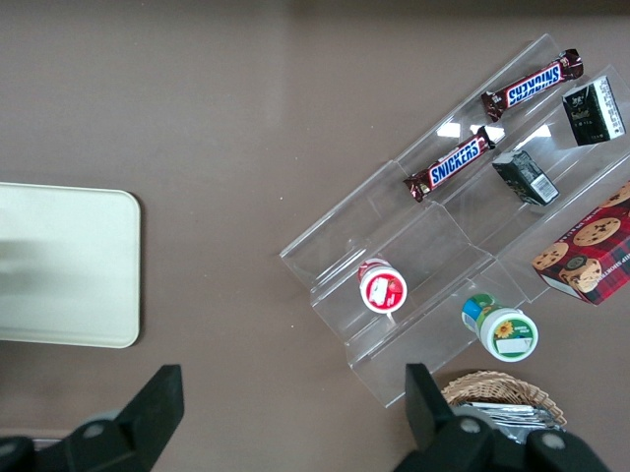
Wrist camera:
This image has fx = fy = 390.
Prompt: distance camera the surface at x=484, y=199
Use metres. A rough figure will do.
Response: The camera is 0.59 m from the surface at x=484, y=199.

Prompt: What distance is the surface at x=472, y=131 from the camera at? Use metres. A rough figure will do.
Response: The depth is 0.57 m.

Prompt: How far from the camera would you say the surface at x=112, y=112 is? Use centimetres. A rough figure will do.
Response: Estimated at 59 cm.

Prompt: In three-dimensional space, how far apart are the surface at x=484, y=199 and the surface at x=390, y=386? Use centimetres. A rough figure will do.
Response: I'd say 31 cm.

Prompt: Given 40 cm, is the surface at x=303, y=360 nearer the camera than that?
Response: No.

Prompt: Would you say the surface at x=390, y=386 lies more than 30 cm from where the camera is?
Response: Yes.

